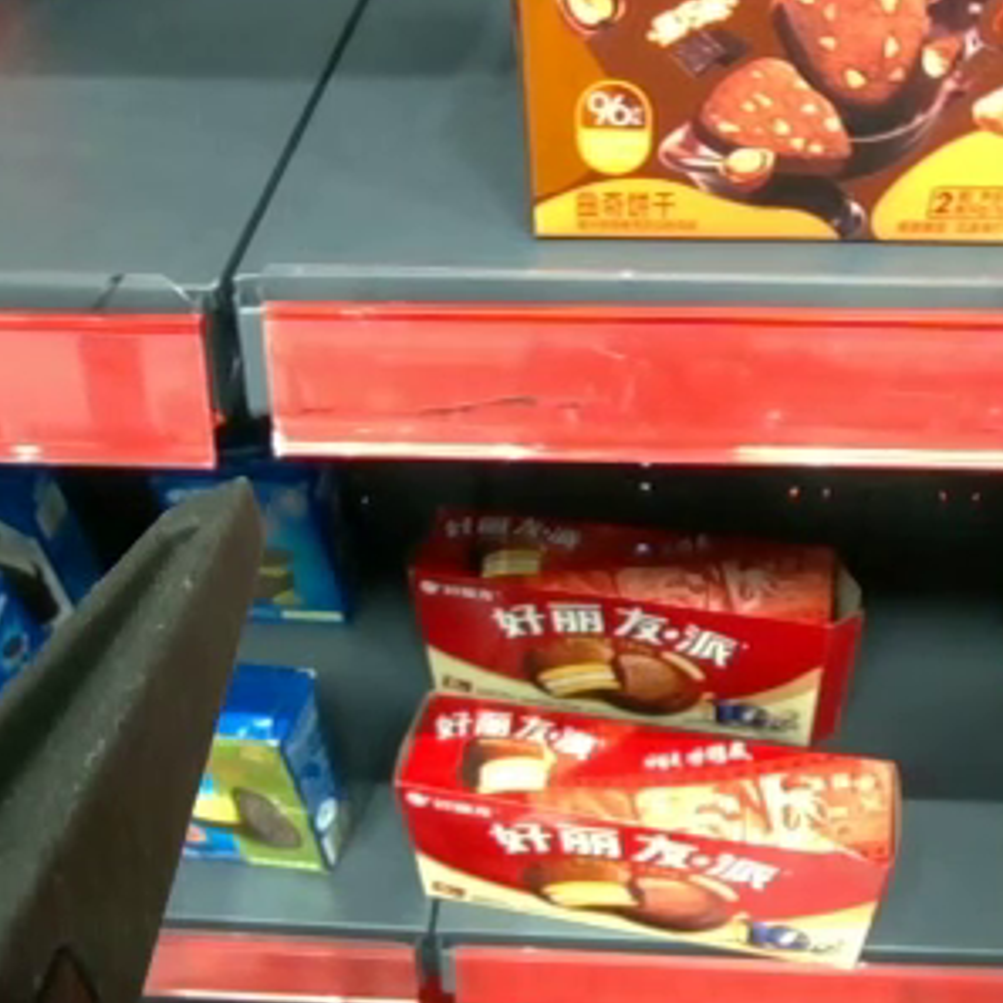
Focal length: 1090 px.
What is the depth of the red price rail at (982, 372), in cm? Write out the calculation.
Physical span ≈ 4.2 cm
Edges: (981, 470), (984, 314)
Span in pixels = √((984 − 981)² + (470 − 314)²) = 156 px
Depth = focal length × physical span / span in pixels = 1090 × 4.2 / 156 = 29.3 cm
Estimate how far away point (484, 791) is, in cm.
49.8
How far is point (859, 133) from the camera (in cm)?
26.4
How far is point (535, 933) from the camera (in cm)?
54.2
